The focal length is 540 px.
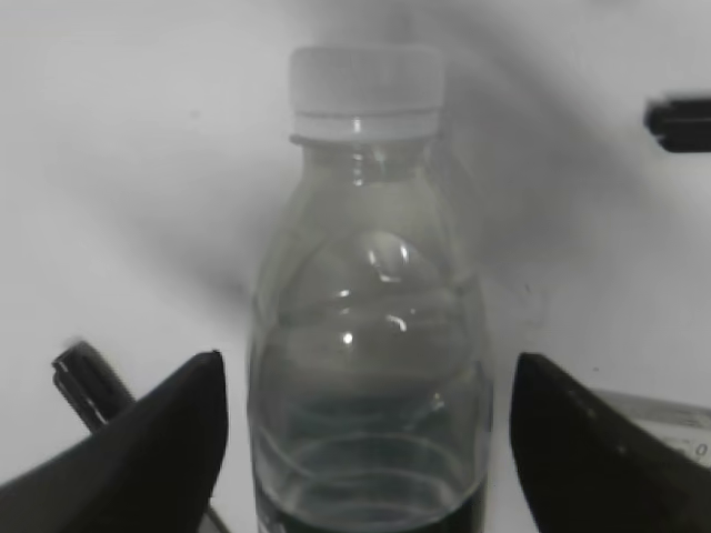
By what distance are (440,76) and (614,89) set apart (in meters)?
0.044

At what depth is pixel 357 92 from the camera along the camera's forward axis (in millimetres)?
140

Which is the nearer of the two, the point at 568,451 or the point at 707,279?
the point at 568,451

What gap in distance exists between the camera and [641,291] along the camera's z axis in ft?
0.518

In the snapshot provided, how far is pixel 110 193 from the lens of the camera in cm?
15.0

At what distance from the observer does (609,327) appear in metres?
0.162

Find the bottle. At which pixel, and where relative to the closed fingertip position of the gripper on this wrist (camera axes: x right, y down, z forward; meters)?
[371,332], offset (0.002, -0.011, 0.033)

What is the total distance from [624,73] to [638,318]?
0.228 feet

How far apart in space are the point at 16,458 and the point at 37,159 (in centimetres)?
10.2

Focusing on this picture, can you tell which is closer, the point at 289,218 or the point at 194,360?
the point at 194,360

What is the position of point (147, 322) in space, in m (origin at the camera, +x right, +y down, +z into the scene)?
(-0.062, 0.022, 0.163)

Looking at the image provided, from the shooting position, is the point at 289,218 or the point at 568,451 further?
the point at 289,218

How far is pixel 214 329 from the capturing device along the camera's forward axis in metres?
0.163

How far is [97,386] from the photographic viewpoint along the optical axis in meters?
0.162

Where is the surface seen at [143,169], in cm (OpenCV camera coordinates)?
(-5.7, -2.1, 14.8)

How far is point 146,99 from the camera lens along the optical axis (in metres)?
0.142

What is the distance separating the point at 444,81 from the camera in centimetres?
13.9

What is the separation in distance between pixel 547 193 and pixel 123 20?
117 mm
